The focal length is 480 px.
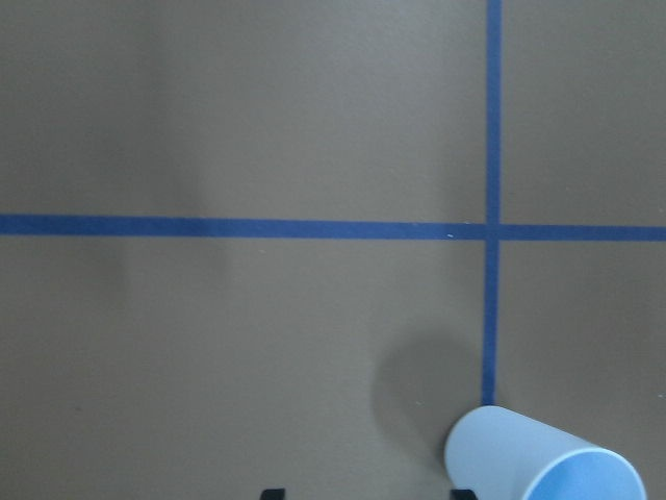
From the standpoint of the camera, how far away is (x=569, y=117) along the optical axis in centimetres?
30.5

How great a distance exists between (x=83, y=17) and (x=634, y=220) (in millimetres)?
348

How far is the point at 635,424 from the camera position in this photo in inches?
13.26

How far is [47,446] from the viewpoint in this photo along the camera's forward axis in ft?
0.79

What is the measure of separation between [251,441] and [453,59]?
246 mm

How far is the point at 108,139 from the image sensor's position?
238mm

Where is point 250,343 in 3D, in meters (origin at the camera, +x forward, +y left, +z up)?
(0.263, 0.045, -0.050)

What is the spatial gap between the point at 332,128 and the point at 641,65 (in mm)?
217

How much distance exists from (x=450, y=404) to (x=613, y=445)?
0.437 ft

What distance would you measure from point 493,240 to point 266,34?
17.6 cm

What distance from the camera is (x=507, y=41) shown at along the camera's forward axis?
11.44 inches

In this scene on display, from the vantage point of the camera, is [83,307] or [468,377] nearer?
[83,307]

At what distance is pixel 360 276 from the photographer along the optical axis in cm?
27.7

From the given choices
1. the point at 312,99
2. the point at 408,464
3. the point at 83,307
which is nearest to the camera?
the point at 83,307

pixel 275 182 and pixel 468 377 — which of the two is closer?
pixel 275 182

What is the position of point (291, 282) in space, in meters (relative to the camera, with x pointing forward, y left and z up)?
(0.267, 0.023, -0.017)

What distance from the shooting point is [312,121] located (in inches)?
10.36

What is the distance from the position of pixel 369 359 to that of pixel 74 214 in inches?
6.89

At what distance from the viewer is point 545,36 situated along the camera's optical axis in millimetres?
297

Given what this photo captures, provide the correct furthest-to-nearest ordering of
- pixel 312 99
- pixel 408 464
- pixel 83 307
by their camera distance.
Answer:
pixel 408 464
pixel 312 99
pixel 83 307

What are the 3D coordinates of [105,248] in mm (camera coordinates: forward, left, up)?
(241, 113, 2)

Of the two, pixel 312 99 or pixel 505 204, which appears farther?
pixel 505 204

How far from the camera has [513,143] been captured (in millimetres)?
296
